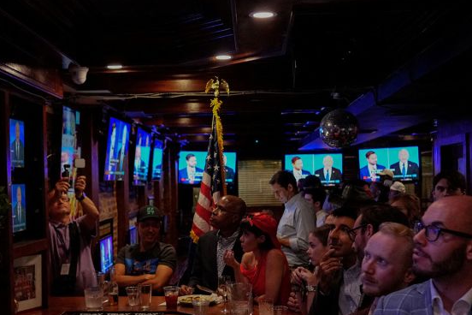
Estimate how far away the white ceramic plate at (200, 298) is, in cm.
495.7
